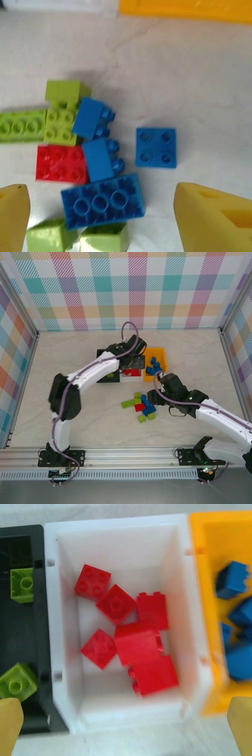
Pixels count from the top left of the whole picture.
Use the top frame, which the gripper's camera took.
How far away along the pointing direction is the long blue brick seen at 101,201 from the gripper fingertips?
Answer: The long blue brick seen at 101,201 is 7.3 centimeters ahead.
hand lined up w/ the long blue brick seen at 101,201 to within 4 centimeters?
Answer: No.
